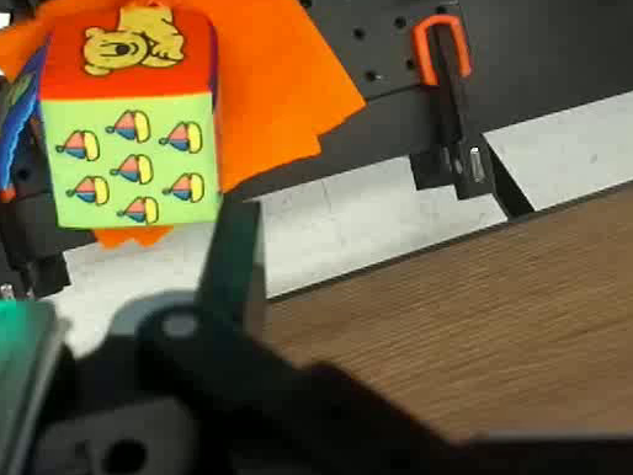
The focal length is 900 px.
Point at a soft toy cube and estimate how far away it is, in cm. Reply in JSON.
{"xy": [129, 70], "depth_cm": 43.0}
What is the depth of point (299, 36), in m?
0.528
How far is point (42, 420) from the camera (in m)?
0.098
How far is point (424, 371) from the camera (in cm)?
58.6
